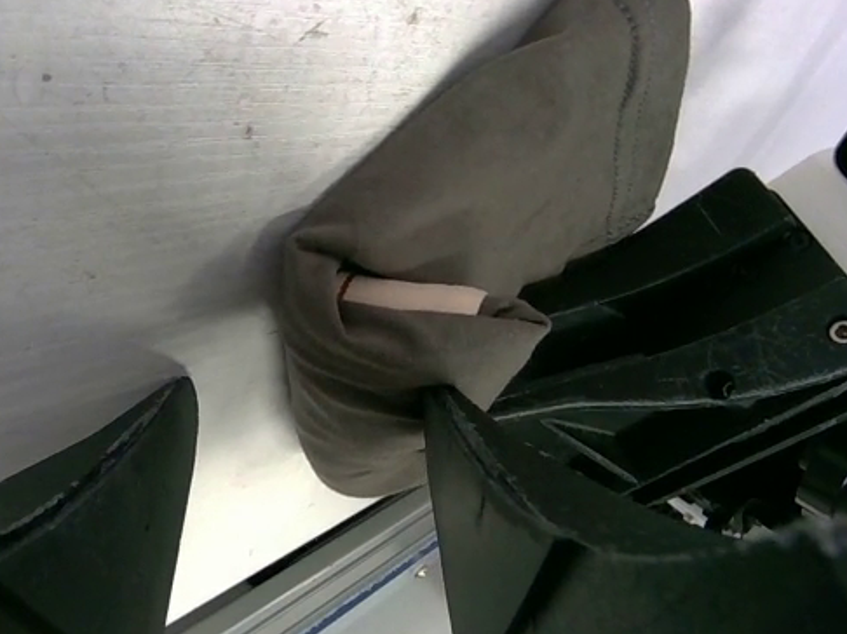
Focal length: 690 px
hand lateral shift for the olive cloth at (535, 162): 5 centimetres to the right
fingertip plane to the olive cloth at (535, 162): 5 centimetres
